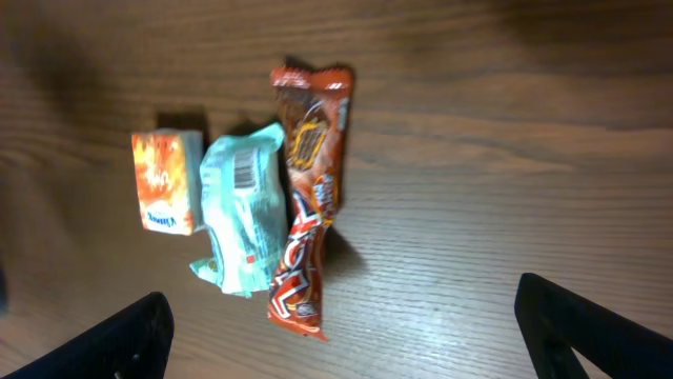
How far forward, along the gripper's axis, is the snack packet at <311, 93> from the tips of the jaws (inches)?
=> 5.5
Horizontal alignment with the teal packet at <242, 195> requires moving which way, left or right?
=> left
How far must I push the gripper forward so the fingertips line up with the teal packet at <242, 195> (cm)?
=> 11.6
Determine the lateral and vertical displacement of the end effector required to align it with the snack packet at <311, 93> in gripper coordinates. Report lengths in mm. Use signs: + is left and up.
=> (+14, +37)
